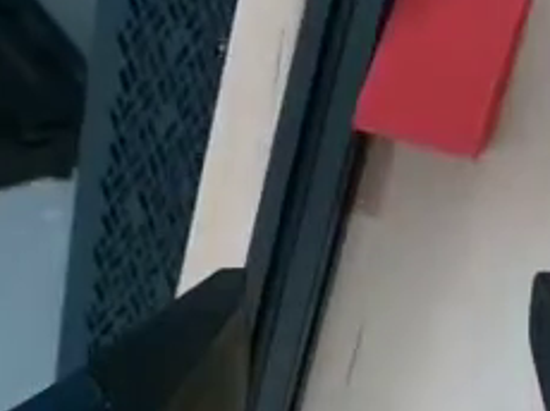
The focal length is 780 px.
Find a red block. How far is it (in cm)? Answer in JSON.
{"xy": [455, 17], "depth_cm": 18.2}
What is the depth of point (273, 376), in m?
0.21
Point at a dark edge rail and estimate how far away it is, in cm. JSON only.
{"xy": [333, 91], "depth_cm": 19.3}
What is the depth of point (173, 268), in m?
0.56
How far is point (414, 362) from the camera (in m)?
0.21
